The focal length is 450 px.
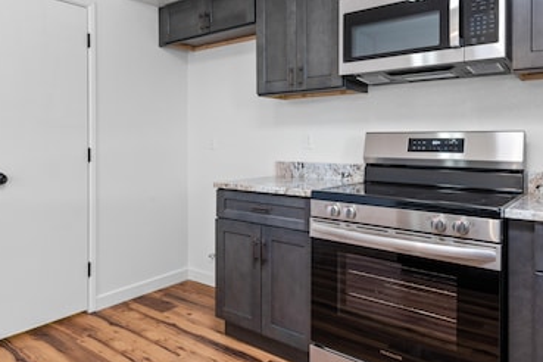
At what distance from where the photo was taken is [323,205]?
2.16 meters

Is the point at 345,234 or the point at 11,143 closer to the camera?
the point at 345,234

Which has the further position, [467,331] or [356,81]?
[356,81]

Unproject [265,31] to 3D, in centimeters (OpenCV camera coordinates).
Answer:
(-4, -94, 273)

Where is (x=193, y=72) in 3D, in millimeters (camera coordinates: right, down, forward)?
(-654, -910, 3665)

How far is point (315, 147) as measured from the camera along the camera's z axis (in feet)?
9.79

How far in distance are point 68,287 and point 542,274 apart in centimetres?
273

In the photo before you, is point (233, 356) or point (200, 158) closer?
point (233, 356)

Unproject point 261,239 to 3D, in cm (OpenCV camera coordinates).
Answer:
(-6, 31, 250)

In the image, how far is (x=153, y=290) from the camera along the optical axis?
3566 millimetres

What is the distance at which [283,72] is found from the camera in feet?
8.80

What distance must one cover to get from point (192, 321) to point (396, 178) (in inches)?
63.5

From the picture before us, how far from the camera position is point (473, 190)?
2209mm

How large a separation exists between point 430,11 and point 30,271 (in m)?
2.73

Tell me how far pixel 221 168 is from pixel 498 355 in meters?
2.32

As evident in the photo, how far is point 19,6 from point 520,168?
2905 mm

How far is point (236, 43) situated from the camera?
335cm

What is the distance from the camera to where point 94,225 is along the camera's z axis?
3.11 m

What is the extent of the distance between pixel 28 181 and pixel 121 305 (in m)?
1.12

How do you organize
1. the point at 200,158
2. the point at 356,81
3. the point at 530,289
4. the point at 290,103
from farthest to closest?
1. the point at 200,158
2. the point at 290,103
3. the point at 356,81
4. the point at 530,289

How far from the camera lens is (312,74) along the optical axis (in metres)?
2.55

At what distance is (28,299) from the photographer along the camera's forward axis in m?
2.82

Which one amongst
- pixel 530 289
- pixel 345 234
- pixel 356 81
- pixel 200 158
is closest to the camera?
pixel 530 289
